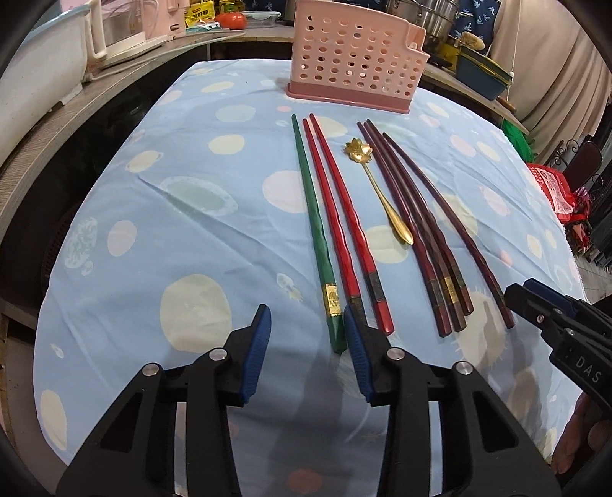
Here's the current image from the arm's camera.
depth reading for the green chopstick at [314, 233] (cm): 16
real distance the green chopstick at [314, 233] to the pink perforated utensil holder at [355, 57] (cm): 24
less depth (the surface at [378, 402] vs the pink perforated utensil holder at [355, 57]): surface at [378, 402]
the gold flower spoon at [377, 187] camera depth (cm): 19
